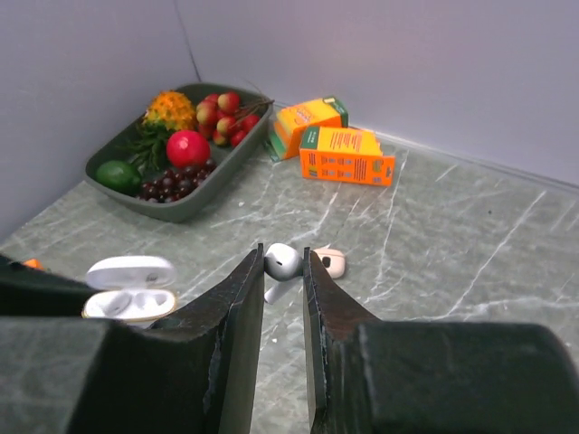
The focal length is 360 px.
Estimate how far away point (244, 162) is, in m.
0.697
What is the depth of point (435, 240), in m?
0.554
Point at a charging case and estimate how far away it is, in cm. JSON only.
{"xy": [133, 298], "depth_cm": 22.1}
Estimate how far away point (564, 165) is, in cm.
60.2
